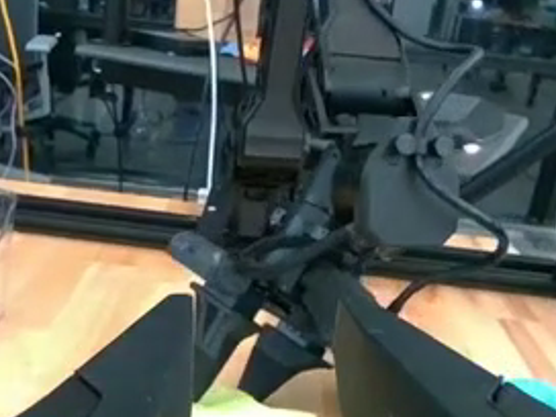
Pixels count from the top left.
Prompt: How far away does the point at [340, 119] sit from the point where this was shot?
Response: about 44.2 cm

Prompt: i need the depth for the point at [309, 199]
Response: about 43.1 cm

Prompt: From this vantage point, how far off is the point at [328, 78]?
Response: about 44.0 cm

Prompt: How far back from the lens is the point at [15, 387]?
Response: about 47.3 cm

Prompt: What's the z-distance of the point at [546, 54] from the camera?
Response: about 371.7 cm

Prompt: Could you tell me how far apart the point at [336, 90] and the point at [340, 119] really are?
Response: about 1.9 cm

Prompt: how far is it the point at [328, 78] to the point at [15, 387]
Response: about 31.6 cm

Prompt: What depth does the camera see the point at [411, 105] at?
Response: about 44.8 cm

